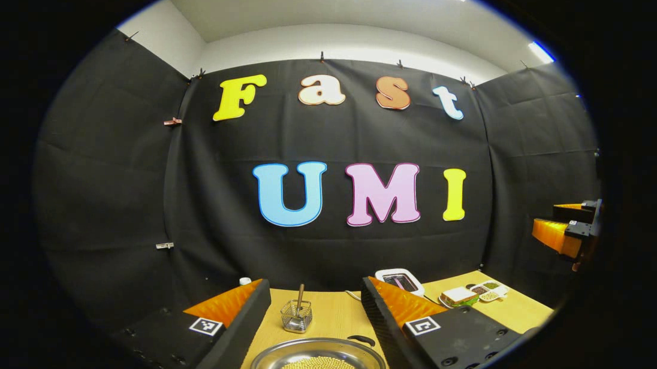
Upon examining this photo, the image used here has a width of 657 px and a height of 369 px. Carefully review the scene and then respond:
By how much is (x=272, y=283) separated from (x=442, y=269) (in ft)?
2.980

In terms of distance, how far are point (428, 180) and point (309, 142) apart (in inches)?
24.08

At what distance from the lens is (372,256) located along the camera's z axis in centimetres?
84.2

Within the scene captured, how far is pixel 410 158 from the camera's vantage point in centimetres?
87.6

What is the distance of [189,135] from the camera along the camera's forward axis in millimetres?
835

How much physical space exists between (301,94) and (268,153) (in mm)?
390

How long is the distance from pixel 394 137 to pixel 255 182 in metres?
0.700

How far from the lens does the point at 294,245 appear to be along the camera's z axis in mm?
828

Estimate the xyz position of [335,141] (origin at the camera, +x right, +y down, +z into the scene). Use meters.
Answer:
(0.036, -0.231, 0.890)

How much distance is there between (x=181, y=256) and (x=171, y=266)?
9.5cm

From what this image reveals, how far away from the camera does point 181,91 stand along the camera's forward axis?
2.731ft

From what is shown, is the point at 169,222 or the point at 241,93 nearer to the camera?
the point at 169,222

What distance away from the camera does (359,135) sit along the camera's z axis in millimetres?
892

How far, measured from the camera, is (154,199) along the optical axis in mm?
658

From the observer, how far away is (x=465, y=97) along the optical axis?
917 mm

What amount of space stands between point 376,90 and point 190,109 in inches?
42.14

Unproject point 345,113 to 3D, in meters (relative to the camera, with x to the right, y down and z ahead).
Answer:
(0.087, -0.400, 0.904)

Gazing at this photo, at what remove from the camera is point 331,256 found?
0.836 metres

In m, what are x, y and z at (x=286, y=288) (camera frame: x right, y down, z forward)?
(-0.201, 0.572, 0.803)
